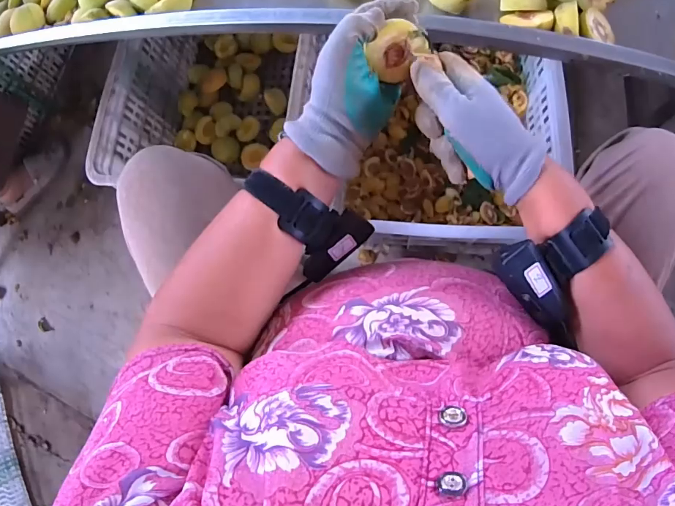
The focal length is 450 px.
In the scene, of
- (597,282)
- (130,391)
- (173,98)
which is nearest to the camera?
(130,391)

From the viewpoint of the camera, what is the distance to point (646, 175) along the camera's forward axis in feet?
1.23

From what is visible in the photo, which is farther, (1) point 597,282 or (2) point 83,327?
(2) point 83,327

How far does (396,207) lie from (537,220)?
425mm

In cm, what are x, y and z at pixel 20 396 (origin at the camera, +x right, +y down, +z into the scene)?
(-87.0, 41.1, 96.6)

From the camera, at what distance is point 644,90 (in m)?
0.68

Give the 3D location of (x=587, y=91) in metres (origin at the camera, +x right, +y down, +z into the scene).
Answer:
(0.561, -0.354, 0.851)

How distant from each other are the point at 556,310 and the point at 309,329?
191 millimetres

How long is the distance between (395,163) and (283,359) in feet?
1.80

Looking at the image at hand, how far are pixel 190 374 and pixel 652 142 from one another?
0.49m

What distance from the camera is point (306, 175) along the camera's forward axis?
35.2cm

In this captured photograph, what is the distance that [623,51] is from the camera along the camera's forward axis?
39.4 cm

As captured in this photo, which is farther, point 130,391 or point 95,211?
point 95,211

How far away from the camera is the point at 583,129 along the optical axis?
0.84 metres

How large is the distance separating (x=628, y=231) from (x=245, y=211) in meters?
0.36

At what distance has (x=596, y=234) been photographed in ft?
0.97

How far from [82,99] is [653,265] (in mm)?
1291

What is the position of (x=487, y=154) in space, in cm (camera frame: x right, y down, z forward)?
(11.4, -7.3, 32.1)

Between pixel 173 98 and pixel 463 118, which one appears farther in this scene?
pixel 173 98

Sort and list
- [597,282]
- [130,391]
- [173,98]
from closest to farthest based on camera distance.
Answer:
[130,391]
[597,282]
[173,98]

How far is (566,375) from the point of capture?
24.1cm

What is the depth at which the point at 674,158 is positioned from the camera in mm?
368

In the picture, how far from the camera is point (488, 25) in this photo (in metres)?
0.41
